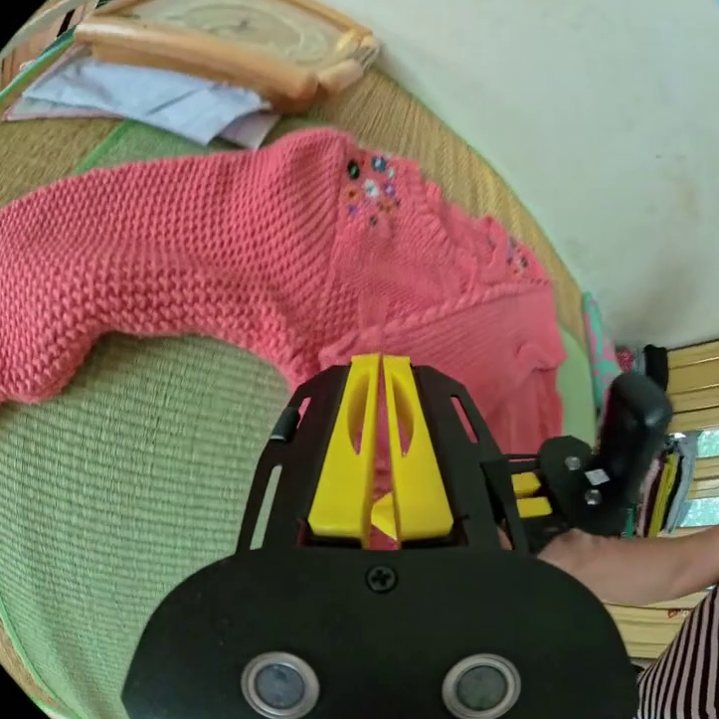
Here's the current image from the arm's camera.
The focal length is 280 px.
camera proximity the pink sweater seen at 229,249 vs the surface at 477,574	The surface at 477,574.
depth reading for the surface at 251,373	0.18 m.
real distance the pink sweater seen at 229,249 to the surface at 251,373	0.09 m.
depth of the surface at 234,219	0.18 m.
